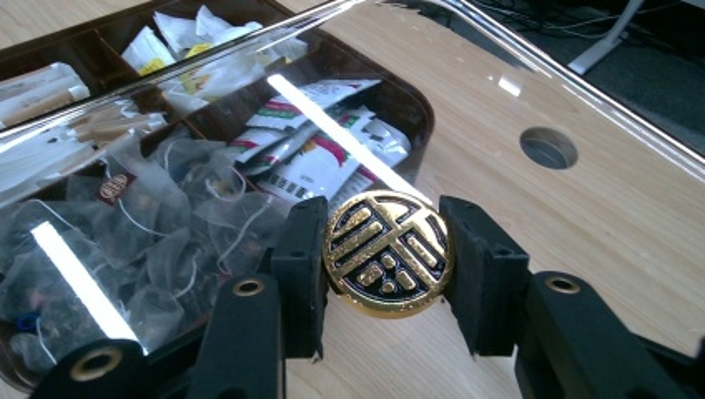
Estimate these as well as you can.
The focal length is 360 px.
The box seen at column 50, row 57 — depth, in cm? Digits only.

26.5

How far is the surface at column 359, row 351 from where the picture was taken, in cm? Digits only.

20.9

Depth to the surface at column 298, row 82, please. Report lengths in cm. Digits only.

28.9

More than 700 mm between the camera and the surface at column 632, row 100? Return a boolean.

True

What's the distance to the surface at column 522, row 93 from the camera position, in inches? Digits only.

13.9

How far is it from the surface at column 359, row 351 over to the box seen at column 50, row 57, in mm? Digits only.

303

